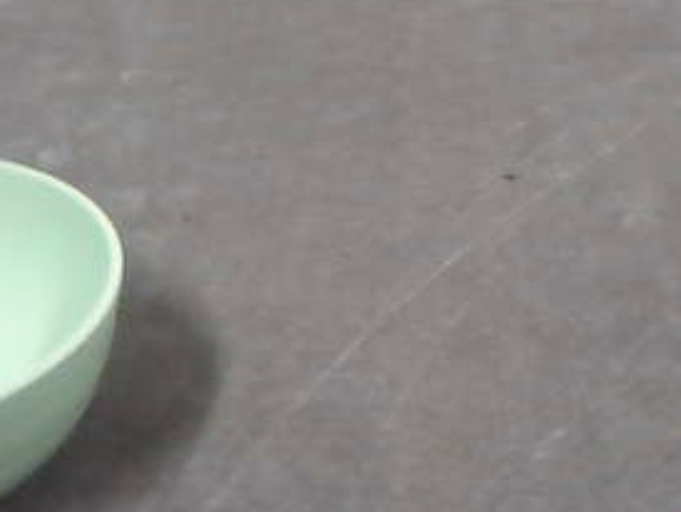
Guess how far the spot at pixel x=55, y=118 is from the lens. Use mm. The camera is 494 millimeters from the spot at pixel x=55, y=118.
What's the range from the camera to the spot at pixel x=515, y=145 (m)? I'd say 0.480 meters.
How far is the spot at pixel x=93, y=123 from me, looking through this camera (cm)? About 49.2 centimeters.
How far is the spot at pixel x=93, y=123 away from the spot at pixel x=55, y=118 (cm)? It comes to 1.7 centimeters.
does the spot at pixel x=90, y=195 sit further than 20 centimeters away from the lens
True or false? true
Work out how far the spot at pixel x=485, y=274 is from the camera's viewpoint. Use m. 0.392 meters or so.
